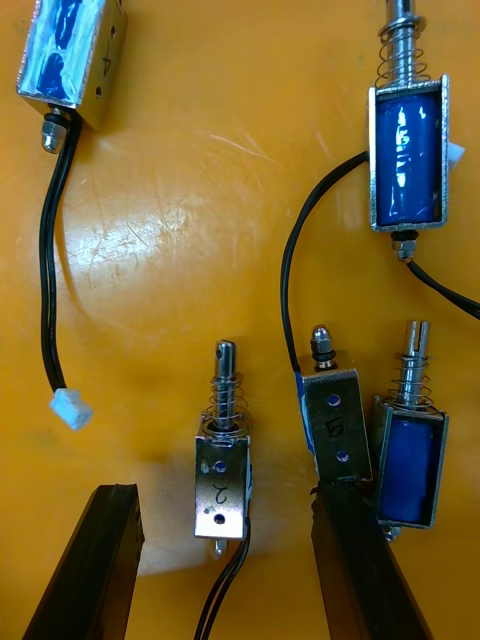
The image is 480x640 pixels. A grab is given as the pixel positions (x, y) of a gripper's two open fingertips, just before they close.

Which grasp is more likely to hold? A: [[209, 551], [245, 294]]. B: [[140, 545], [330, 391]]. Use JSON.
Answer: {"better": "A", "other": "blocked"}

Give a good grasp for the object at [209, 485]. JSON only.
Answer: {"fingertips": [[175, 440], [276, 438]]}

